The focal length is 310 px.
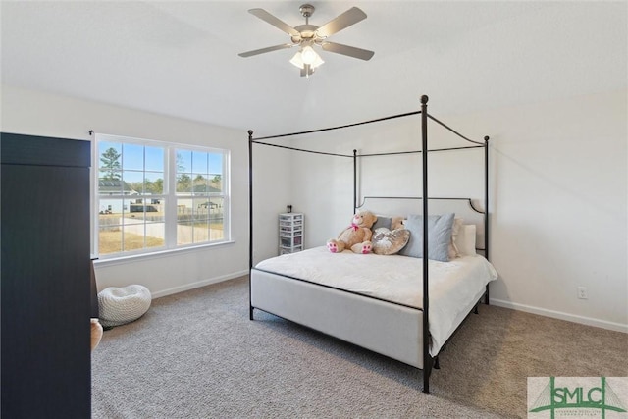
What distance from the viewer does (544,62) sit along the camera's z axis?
2.81 meters

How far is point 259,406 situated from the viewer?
6.22 feet

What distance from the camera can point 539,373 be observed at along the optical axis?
7.29ft

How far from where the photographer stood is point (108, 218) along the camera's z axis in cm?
344

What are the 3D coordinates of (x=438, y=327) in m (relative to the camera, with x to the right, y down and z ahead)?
(0.83, 0.79, 2.09)

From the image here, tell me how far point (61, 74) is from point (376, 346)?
11.5 feet

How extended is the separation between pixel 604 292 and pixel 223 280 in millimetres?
4339

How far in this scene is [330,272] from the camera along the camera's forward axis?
2.74 metres

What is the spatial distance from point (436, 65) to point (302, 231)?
3.10 m

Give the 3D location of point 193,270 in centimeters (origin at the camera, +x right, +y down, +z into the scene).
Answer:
(-159, 81, 415)

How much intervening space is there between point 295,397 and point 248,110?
3.40 metres

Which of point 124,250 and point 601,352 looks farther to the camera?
point 124,250

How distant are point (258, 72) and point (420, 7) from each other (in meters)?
1.85

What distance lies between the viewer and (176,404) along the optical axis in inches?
75.2

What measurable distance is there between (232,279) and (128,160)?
81.6 inches

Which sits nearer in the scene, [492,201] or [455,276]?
[455,276]

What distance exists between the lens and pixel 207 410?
73.4 inches

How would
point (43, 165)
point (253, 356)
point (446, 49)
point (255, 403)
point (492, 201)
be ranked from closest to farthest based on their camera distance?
point (43, 165), point (255, 403), point (253, 356), point (446, 49), point (492, 201)

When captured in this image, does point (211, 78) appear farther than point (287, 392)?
Yes

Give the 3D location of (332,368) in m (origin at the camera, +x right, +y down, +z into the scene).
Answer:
(0.13, 1.16, 2.29)

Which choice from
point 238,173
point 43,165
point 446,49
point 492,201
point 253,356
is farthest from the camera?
point 238,173

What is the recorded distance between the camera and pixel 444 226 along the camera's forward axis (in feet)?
10.8

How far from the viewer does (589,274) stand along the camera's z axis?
3.06 meters
